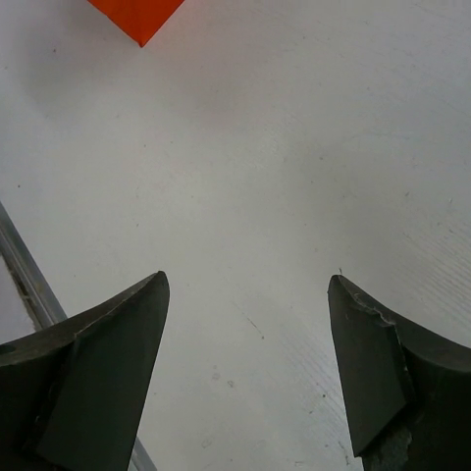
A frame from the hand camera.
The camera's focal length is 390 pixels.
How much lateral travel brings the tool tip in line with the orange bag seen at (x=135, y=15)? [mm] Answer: left by 140
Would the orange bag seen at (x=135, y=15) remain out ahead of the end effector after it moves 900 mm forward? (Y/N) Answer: N
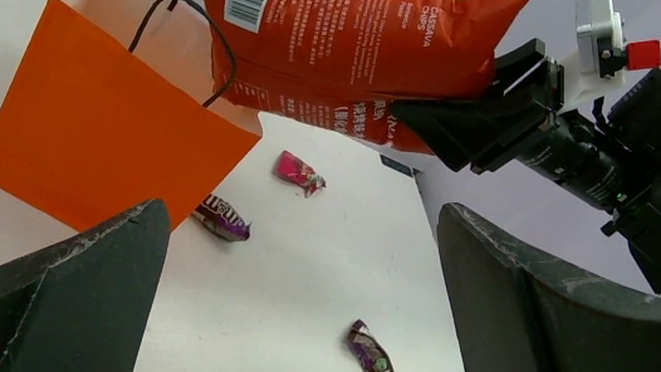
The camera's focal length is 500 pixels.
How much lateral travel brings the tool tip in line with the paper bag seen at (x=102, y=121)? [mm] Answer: left by 199
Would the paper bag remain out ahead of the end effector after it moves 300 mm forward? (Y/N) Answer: N
